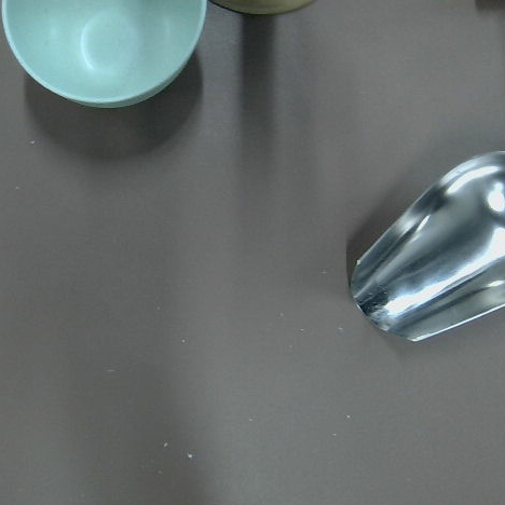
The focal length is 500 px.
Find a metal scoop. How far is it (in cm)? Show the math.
Location: (453, 261)
Opposite edges: (427, 190), (480, 315)
Apparent size = √((480 - 427)² + (315 - 190)²) = 136 px
Physical size ≈ 9.3 cm
Distance = focal length × physical size / apparent size = 500 × 9.3 / 136 = 34.2 cm
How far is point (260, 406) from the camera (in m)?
0.364
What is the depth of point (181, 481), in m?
0.363
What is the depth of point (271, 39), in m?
0.378
